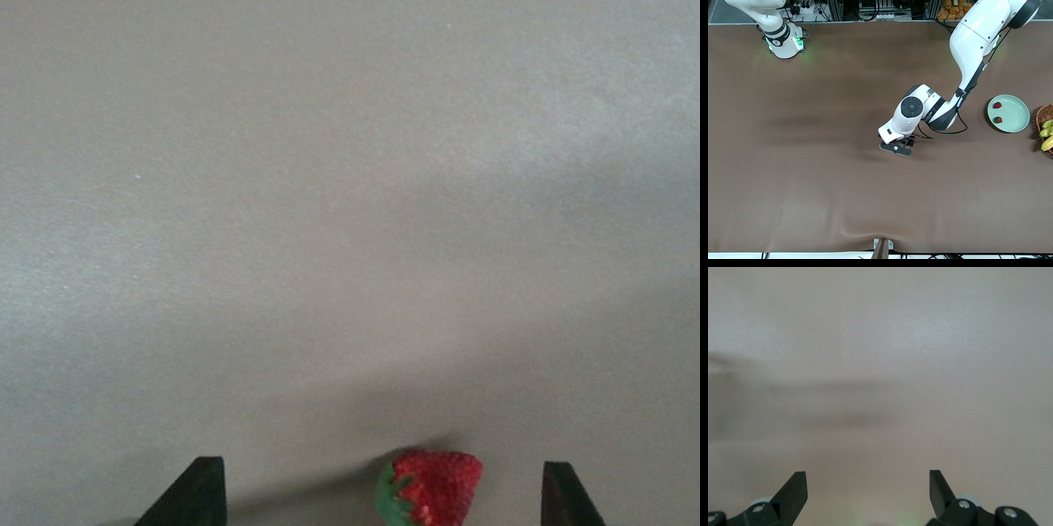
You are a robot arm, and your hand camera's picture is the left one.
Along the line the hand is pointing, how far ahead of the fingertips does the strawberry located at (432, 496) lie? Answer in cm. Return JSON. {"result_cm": 1.3}
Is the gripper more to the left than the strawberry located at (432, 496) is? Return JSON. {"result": true}
